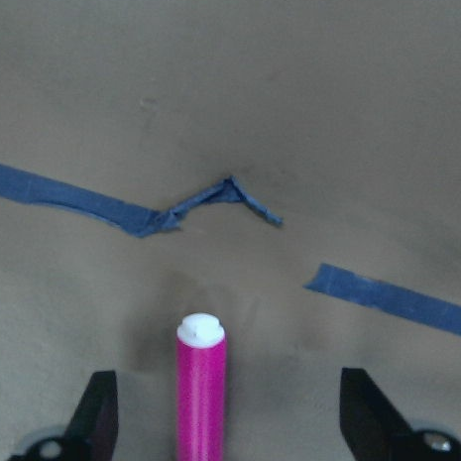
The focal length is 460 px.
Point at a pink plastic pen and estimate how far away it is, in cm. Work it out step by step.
Location: (201, 344)
Edge pixels: (177, 387), (224, 387)
Size in the image = 224 - 177 = 47 px
True size ~ 1.5 cm
Distance from the camera = focal length * true size / size in the image = 460 * 1.5 / 47 = 14.7 cm
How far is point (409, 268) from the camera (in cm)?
15.2
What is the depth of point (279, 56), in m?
0.135
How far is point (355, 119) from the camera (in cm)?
14.0
